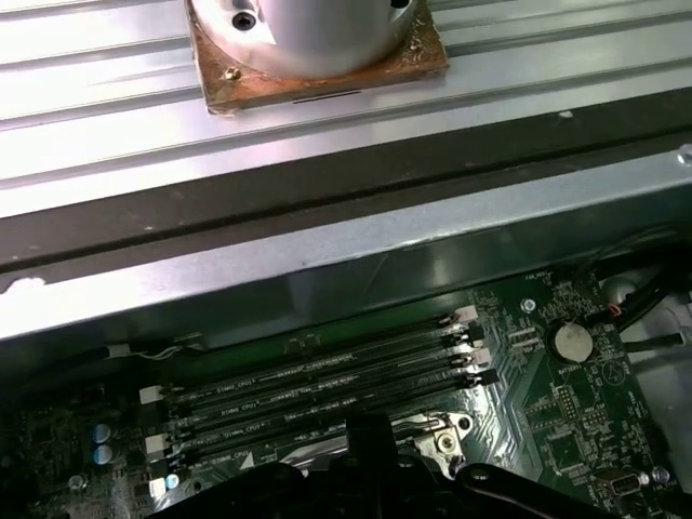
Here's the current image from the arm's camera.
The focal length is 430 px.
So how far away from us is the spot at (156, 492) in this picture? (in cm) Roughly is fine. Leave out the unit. 19
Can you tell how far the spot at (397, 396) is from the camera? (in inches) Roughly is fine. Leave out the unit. 8
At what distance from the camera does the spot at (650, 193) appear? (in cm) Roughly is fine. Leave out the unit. 8
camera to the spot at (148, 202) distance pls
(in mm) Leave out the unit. 66
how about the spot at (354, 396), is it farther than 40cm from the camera no
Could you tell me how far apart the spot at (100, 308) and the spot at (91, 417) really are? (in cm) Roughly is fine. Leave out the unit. 17
